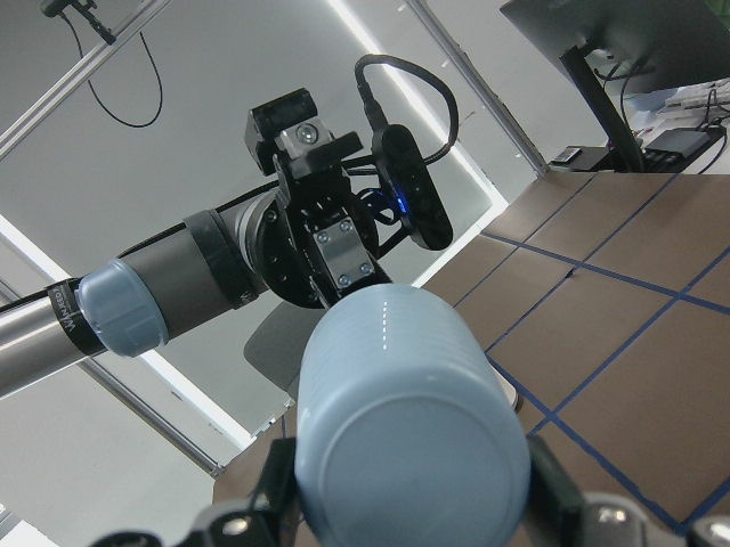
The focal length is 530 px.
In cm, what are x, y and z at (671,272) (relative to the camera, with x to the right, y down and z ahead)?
(44.0, -0.1, 76.7)

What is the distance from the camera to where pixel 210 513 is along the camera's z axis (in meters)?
0.11

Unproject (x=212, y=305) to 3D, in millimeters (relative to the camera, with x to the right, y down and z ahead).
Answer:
(-118, 25, 403)

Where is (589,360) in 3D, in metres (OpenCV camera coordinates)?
(0.313, 0.123, 0.749)

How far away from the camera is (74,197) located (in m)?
2.05

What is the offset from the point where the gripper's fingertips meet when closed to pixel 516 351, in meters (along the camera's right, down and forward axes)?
(0.238, 0.073, 0.730)

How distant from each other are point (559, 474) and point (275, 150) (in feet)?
0.63

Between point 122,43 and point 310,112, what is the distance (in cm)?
124.9

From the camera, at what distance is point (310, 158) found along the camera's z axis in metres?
0.23

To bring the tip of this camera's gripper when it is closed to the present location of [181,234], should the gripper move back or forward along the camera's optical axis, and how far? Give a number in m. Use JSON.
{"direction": "forward", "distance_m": 0.243}

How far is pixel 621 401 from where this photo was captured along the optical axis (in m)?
0.66

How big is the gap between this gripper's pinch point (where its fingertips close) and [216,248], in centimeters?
27.5

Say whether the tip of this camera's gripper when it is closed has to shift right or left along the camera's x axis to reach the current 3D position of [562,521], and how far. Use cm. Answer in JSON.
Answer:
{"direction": "right", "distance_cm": 3.1}

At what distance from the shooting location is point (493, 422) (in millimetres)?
123

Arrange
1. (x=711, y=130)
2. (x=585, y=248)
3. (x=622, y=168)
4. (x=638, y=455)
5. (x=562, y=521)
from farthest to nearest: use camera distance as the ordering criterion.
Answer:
1. (x=622, y=168)
2. (x=711, y=130)
3. (x=585, y=248)
4. (x=638, y=455)
5. (x=562, y=521)

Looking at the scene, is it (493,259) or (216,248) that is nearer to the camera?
(216,248)

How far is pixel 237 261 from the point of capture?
0.40 m

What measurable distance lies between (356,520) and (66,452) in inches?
109.72

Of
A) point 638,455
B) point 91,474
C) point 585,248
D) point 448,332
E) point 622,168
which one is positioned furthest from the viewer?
point 91,474

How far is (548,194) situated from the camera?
1.28 m

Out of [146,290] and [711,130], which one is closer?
[146,290]

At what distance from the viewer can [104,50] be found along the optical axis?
1.26 metres

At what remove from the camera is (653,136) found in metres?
1.25

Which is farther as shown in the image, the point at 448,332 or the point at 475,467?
the point at 448,332

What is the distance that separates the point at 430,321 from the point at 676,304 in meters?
0.69

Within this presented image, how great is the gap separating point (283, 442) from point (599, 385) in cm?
64.8

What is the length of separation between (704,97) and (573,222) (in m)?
0.45
